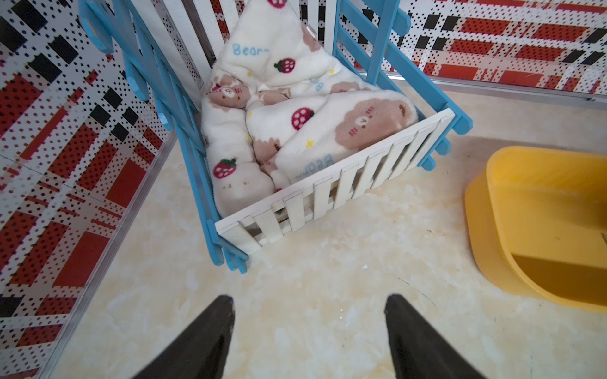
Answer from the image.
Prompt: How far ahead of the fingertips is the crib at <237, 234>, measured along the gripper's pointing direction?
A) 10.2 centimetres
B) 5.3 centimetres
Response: A

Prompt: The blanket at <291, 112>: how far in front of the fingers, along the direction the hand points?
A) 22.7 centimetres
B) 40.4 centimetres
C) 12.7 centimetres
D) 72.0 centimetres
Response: A

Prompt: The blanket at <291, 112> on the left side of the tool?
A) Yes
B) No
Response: A

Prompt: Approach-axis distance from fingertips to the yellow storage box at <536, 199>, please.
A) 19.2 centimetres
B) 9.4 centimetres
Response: A

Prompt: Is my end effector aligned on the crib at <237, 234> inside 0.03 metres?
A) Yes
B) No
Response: B

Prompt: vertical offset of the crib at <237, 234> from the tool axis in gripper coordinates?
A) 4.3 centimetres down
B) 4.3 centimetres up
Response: A

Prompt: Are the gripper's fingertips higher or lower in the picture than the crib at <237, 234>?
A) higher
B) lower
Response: B

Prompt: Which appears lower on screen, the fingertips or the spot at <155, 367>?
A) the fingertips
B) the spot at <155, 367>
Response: B

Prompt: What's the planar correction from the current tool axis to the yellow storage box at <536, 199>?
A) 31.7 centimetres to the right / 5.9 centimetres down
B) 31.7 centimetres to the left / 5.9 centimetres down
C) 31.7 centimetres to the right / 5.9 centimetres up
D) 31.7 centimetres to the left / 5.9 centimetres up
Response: A

